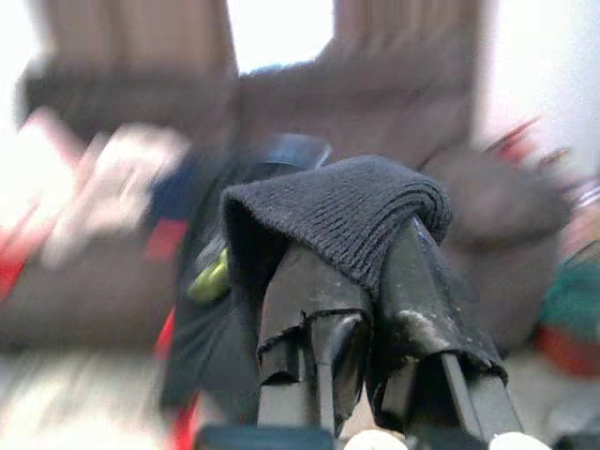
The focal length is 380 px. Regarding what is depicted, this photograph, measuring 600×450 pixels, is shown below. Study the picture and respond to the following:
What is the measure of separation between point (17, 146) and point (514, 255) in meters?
1.28

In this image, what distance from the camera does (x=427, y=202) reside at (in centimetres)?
7.6

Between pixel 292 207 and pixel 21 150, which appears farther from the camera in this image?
pixel 21 150

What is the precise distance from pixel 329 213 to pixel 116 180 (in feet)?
3.67

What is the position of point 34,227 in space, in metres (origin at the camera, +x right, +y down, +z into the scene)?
(-0.675, 0.014, 0.981)

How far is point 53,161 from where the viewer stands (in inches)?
41.50

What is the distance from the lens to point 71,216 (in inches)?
40.35

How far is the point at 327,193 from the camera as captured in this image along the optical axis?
74 mm

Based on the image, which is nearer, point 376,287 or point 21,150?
point 376,287

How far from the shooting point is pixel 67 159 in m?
1.09

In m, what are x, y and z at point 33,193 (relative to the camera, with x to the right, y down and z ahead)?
(-0.679, -0.073, 0.984)

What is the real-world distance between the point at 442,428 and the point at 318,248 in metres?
0.04

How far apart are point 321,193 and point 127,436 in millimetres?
1148

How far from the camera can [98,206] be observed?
3.438 feet

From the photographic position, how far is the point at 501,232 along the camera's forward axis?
2.908ft

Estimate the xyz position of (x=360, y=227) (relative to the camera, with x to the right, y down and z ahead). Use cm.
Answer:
(1.0, 0.1, 6.5)

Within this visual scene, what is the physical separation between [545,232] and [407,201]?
38.03 inches

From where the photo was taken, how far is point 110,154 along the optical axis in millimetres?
1180

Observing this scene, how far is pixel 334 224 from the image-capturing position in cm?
6.6

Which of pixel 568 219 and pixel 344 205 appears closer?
pixel 344 205
